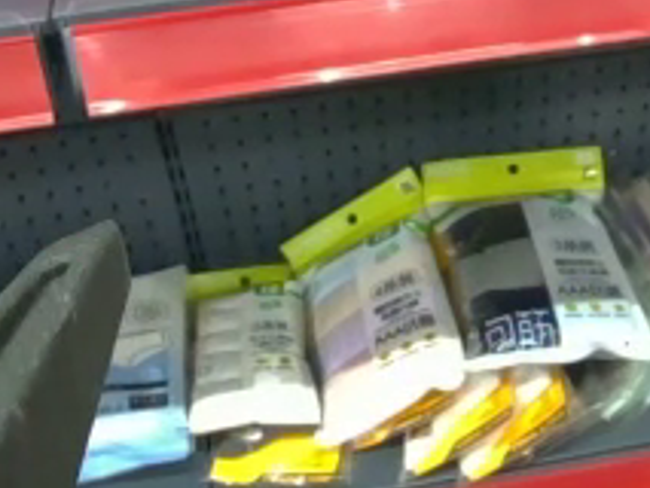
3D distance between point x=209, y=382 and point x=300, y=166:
21.5 centimeters.
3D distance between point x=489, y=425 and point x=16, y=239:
44.2 centimeters.
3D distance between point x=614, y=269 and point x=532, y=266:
7.0 centimeters.
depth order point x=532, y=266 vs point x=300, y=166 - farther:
Point x=300, y=166.
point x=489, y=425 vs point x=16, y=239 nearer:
Point x=489, y=425.
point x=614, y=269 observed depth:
78.8 centimeters.
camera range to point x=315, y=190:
91.8 centimeters.
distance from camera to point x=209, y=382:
80.1 centimeters.
